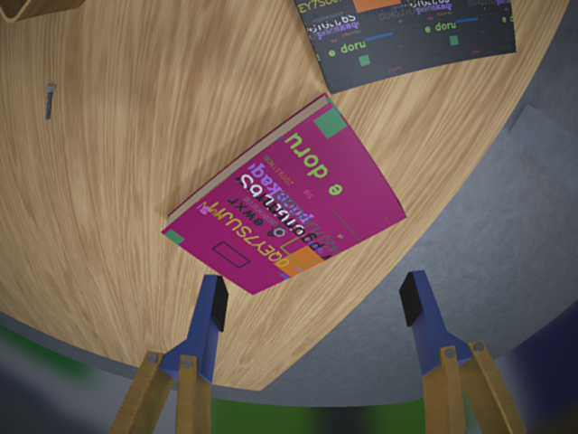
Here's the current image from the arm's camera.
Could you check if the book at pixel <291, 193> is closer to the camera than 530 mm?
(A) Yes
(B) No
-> (A)
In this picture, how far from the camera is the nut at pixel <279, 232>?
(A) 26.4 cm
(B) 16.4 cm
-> (A)
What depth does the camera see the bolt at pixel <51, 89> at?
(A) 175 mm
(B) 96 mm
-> (A)
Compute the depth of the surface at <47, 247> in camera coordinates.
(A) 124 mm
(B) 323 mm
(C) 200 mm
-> (B)
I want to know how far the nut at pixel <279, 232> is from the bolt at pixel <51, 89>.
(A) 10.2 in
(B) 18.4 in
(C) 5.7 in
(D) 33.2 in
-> (A)
